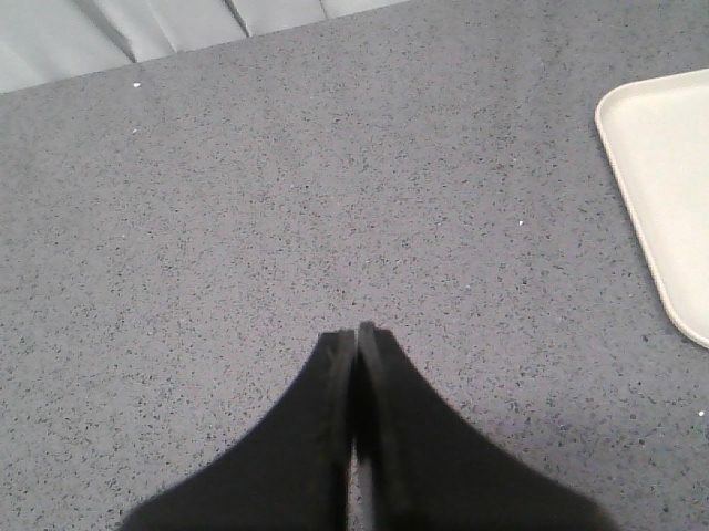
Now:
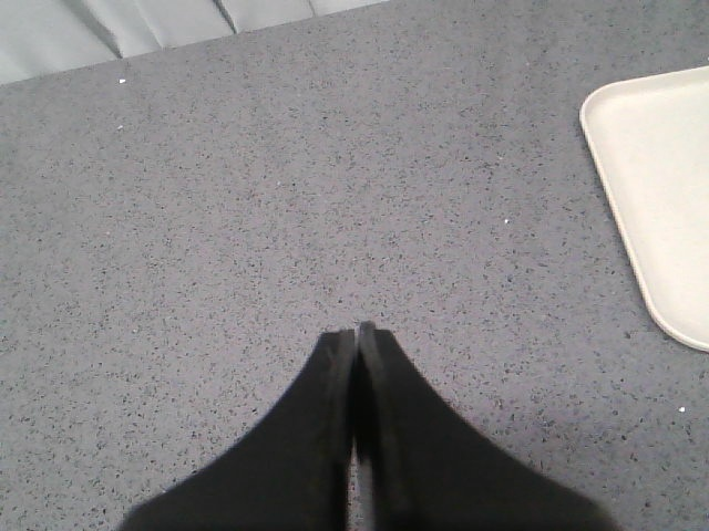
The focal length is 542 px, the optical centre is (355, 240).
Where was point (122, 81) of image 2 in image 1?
[136, 85]
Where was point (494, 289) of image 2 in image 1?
[509, 291]
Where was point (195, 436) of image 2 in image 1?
[210, 438]
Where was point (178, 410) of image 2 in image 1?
[193, 412]
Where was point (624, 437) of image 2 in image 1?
[641, 441]
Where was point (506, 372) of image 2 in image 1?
[522, 375]
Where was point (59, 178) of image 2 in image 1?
[75, 182]
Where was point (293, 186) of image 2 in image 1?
[306, 188]
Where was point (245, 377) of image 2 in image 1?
[259, 380]
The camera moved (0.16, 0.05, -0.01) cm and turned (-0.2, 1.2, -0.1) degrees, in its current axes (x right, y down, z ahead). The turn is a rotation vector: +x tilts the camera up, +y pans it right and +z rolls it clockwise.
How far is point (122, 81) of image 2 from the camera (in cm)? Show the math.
In image 1: (136, 85)
Lens distortion: small
Without the rotation = (136, 85) rotated by (0.2, -1.2, 0.1) degrees = (123, 81)
Shift in x = 123 − 122 = 1 px, too small to triangulate
Estimated depth ≈ 60.1 cm
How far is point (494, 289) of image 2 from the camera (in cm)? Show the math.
In image 1: (509, 291)
Lens distortion: small
Without the rotation = (509, 291) rotated by (0.2, -1.2, 0.1) degrees = (497, 289)
Shift in x = 497 − 494 = 3 px, too small to triangulate
Estimated depth ≈ 36.2 cm
